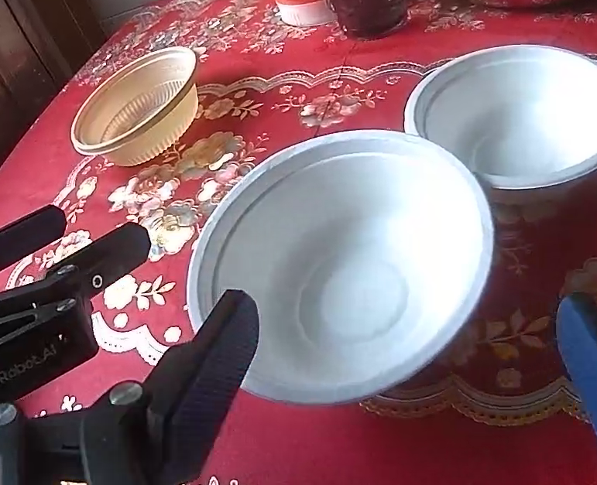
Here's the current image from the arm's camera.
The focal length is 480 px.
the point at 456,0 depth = 16.1 in
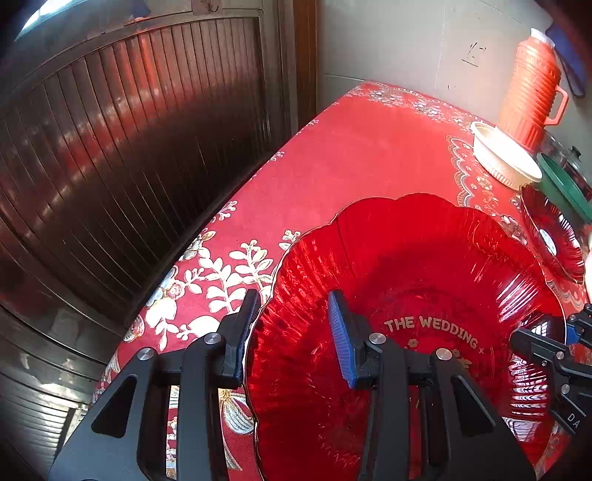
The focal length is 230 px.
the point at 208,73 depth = 12.7 in
